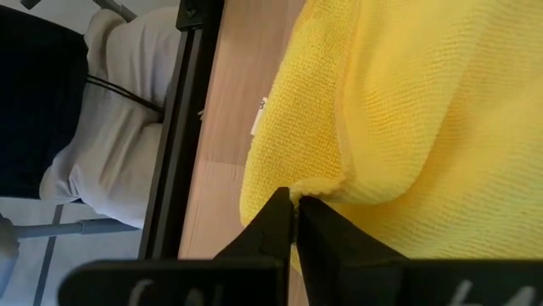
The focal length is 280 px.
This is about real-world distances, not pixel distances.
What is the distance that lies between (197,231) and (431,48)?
0.476 ft

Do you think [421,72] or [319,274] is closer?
[319,274]

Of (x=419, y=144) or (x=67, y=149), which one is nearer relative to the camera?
(x=419, y=144)

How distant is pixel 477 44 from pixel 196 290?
0.122 m

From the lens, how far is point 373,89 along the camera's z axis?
0.112 metres

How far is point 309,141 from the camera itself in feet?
0.376

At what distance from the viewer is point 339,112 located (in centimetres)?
11.3

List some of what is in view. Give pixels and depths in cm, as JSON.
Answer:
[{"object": "towel", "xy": [407, 101], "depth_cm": 10.4}]

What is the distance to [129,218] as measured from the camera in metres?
0.520

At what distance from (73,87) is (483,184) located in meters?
0.636

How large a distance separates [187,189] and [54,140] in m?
0.499

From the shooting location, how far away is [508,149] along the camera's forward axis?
0.310 ft

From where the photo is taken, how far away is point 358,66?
0.118m

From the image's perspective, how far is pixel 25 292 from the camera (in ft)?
3.999

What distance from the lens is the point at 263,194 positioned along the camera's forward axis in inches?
4.53

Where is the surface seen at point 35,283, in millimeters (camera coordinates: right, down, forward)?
(-1049, 578, 1213)

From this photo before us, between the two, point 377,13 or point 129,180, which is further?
point 129,180

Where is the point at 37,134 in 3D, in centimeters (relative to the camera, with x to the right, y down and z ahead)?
(-43.0, -3.3, 50.1)
